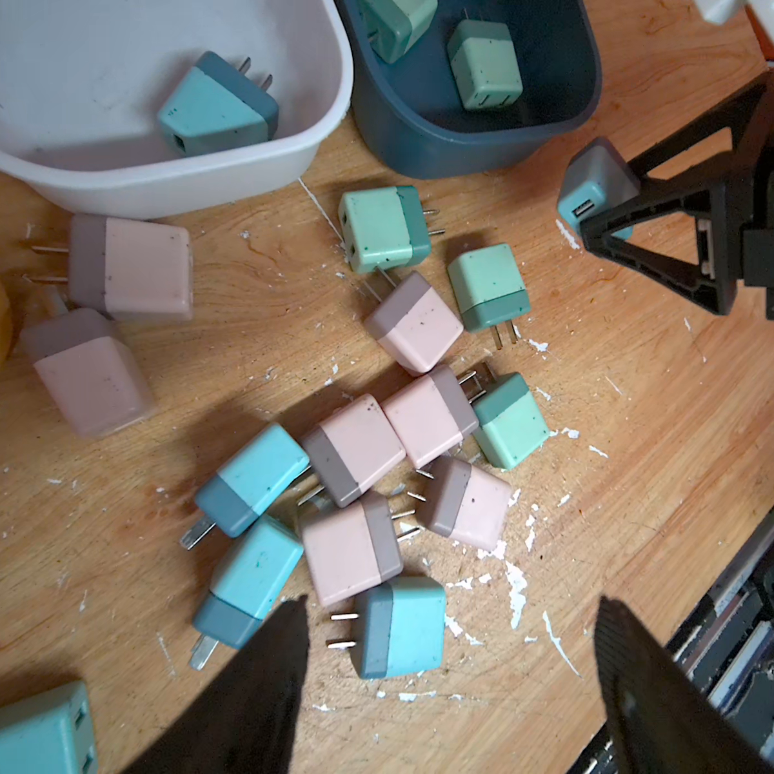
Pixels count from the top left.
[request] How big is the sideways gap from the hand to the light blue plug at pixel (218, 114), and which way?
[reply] 11.4 cm left
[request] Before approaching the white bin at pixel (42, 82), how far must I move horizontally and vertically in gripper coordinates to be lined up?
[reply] 19.7 cm left and 11.2 cm up
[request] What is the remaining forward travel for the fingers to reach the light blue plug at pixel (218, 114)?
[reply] 18.7 cm
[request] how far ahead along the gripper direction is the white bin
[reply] 18.6 cm
